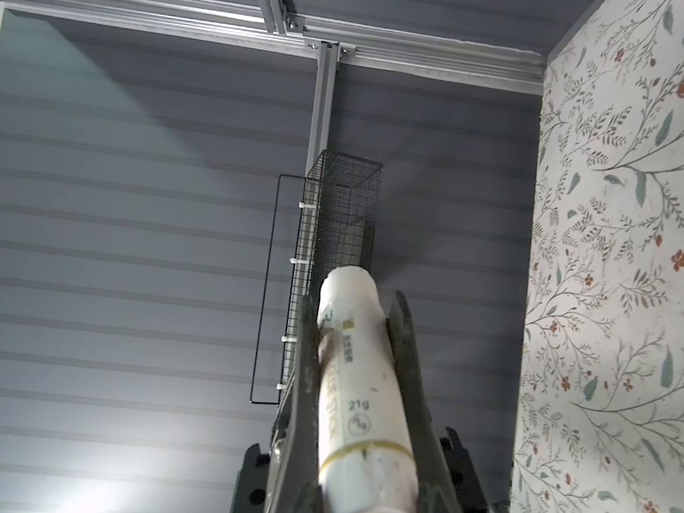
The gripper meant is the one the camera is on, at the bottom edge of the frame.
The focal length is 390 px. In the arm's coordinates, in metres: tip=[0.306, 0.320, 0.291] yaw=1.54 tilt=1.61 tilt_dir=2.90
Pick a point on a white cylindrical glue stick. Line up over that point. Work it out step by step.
White cylindrical glue stick: pixel (366, 464)
Going straight down, the gripper lands: right of the image
Error right in the image ≈ 0.013 m (measured in the arm's xy plane; from this camera angle, the point appears left of the landing spot)
Error up in the image ≈ -0.005 m
Image right, in the arm's axes = (cos(yaw), sin(yaw)) = (cos(1.54), sin(1.54)) = (0.031, 1.000)
Image up, in the arm's axes = (-sin(yaw), cos(yaw)) = (-1.000, 0.031)
Move = error right * image right + error up * image up = 0.013 * (0.031, 1.000) + (-0.005) * (-1.000, 0.031) = (0.005, 0.013) m
Target = tip + move = (0.306, 0.320) + (0.005, 0.013) = (0.311, 0.333) m
Distance to move = sqrt(0.005^2 + 0.013^2) = 0.014 m
Lined up already (within 0.02 m)? 0.014 < 0.02, so yes
